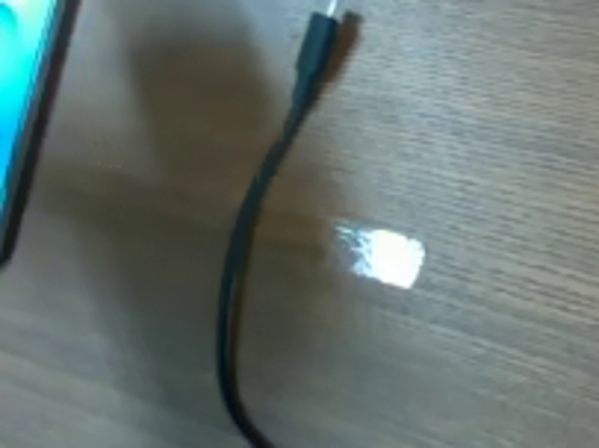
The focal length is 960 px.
Query: Range to the surface at (405, 425)? No need to be exact.
Result: approximately 339mm
Query: Guess how far the surface at (420, 95) is from the lens. No need to be exact.
Result: approximately 357mm
Query: how far behind the surface at (473, 98), depth-wise, is the surface at (107, 36)? No need to be exact.
Result: approximately 99mm
Query: The surface at (482, 308) or the surface at (184, 166), farther from camera?
Result: the surface at (184, 166)
Query: What's the z-distance of the surface at (252, 110) from the camera? No need to be exact.
Result: approximately 397mm
Query: The surface at (184, 166) is how far from the surface at (107, 36)? No need to be exact.
Result: approximately 75mm
